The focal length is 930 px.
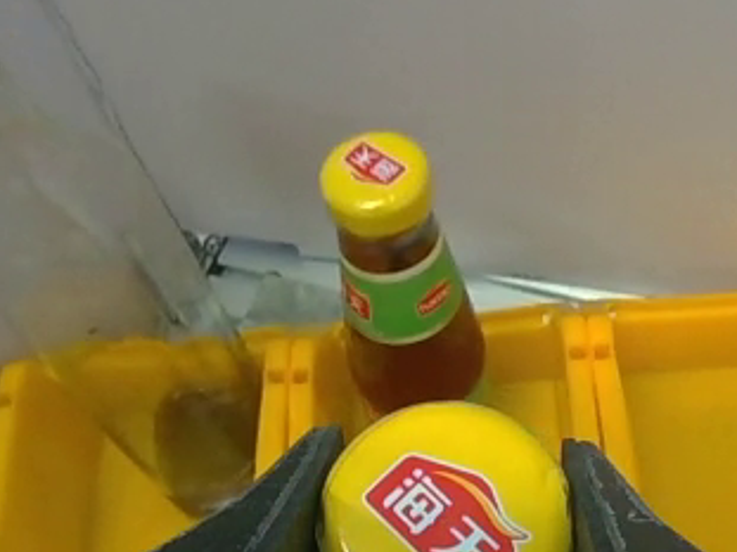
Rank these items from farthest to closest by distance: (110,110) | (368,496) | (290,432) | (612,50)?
1. (110,110)
2. (290,432)
3. (612,50)
4. (368,496)

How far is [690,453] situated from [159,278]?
245 mm

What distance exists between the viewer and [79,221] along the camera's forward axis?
0.29 m

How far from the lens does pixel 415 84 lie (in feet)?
1.28

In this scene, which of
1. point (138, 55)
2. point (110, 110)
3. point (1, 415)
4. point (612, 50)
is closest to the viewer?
point (612, 50)

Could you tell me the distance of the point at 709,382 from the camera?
0.42m

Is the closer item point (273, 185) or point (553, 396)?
point (553, 396)

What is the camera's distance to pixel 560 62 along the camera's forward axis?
350 mm

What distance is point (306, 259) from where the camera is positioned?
0.52 metres

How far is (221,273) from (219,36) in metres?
0.16

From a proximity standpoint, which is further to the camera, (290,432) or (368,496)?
(290,432)

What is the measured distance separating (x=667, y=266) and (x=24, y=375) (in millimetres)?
290

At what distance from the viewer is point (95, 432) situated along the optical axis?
43.7 cm

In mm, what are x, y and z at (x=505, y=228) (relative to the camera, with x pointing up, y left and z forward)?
(23, -68, 454)

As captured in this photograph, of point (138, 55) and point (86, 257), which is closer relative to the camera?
point (86, 257)

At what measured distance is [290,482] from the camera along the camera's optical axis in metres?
0.12

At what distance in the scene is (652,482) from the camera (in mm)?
403

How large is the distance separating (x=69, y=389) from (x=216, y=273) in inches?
7.54

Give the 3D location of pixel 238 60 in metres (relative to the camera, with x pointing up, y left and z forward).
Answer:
(0.090, 0.053, 0.408)

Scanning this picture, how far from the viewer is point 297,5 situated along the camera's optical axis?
37.3 centimetres

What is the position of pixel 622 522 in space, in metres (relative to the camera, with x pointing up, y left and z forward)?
(-0.028, -0.028, 0.100)

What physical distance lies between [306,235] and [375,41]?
0.502ft

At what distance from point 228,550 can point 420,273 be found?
0.21 meters
